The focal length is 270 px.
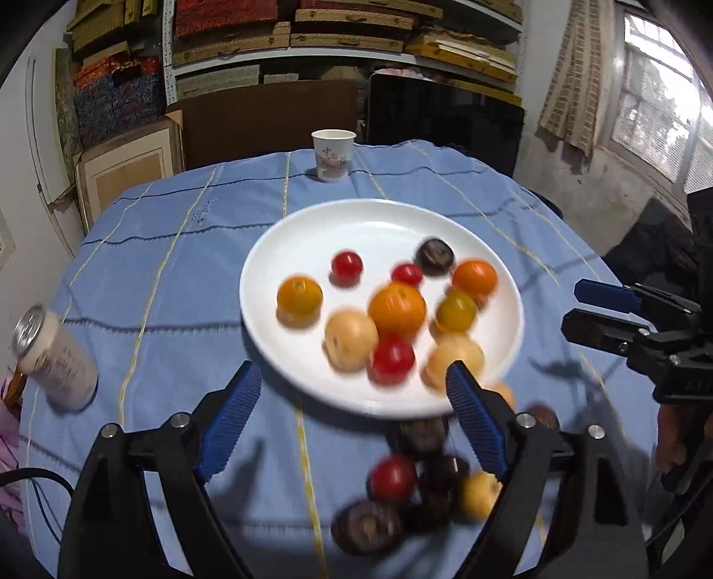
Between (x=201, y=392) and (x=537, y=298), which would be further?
(x=537, y=298)

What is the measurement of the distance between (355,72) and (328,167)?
1.050m

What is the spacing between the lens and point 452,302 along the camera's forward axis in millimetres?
206

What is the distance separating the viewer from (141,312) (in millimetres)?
224

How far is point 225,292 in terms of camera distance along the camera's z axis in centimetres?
25.3

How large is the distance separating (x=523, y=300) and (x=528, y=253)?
0.084 meters

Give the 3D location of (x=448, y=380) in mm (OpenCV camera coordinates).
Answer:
(42, 37, 109)

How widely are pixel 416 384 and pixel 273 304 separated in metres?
0.133

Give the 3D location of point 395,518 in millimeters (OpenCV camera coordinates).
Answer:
(25, 128, 116)

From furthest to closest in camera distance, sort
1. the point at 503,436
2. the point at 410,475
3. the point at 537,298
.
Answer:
the point at 537,298
the point at 410,475
the point at 503,436

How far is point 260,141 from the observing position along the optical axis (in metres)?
1.054

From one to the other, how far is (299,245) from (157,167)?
1148 mm

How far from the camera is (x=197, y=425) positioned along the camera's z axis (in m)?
0.069

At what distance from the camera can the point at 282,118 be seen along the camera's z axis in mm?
1021

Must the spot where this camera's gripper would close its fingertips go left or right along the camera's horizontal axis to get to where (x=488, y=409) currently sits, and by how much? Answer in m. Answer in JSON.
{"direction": "right", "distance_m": 0.046}

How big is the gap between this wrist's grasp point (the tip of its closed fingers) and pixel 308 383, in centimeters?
4.3

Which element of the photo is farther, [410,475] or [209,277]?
[209,277]

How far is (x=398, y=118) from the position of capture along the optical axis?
3.540 feet

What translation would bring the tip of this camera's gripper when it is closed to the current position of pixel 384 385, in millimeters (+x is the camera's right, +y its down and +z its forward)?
(23, 31, 57)

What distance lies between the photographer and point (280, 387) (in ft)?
0.629

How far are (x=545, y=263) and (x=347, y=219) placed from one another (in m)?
0.263

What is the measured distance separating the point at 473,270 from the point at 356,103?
1.204 metres

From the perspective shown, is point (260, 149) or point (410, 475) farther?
point (260, 149)

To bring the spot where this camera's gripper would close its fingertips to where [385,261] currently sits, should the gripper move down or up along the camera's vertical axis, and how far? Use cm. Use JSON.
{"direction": "up", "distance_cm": 6.9}

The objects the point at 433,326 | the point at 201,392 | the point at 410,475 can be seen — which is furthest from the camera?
the point at 433,326

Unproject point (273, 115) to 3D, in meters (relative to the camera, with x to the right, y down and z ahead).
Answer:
(-0.353, -0.798, 0.998)

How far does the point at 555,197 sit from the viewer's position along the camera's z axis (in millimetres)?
1222
